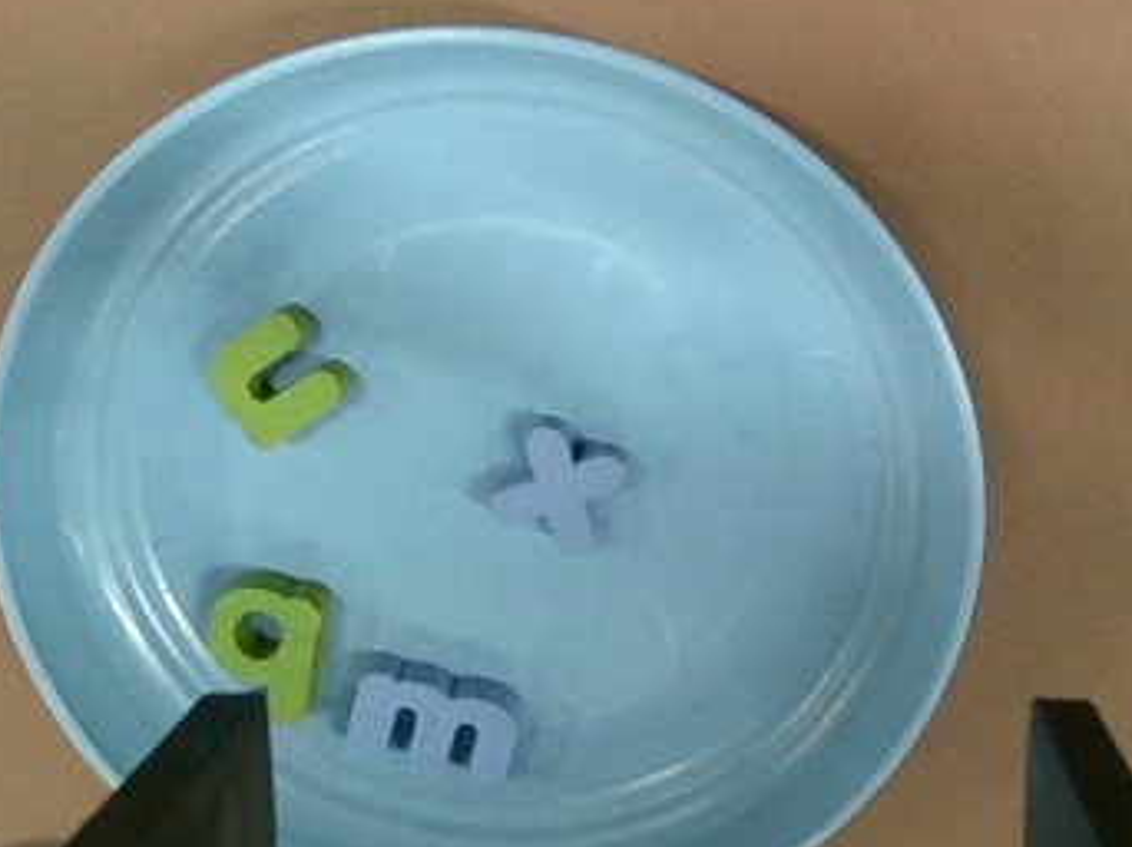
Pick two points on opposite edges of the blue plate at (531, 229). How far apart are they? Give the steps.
Physical size ≈ 19.8 cm
Opposite edges: (85, 194), (888, 772)
Size in the image = √((888 − 85)² + (772 − 194)²) = 989 px
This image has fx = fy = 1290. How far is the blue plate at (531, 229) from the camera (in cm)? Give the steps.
Depth = focal length × physical size ÷ size in the image = 1290 × 19.8 ÷ 989 = 25.8 cm
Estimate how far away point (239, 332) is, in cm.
26.6
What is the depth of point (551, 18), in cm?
25.9
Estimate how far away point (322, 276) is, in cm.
26.6
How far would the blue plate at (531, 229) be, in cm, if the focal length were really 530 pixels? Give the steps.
Depth = focal length × physical size ÷ size in the image = 530 × 19.8 ÷ 989 = 10.6 cm
